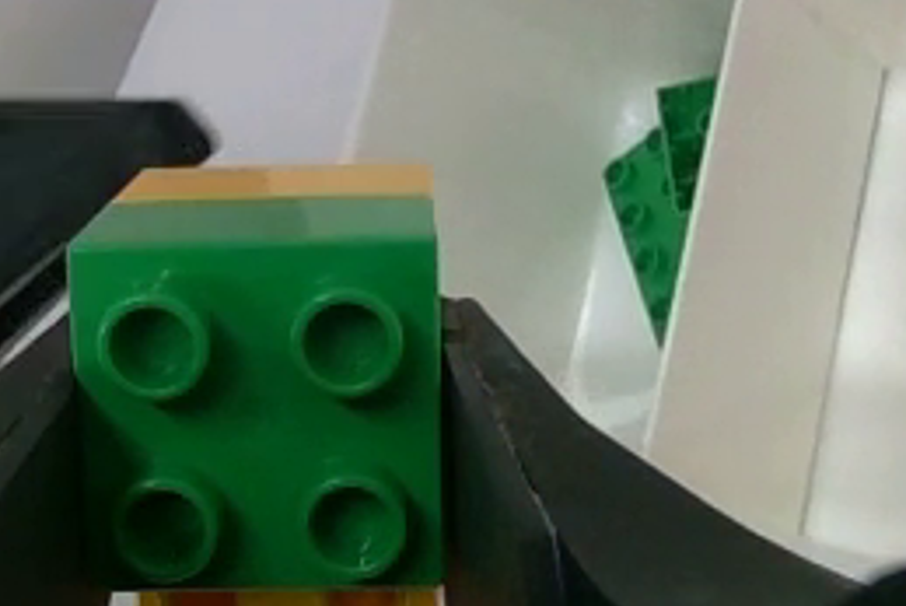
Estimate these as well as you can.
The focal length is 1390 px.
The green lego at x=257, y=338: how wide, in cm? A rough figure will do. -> 3 cm.
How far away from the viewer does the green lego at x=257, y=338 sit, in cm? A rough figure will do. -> 12 cm.
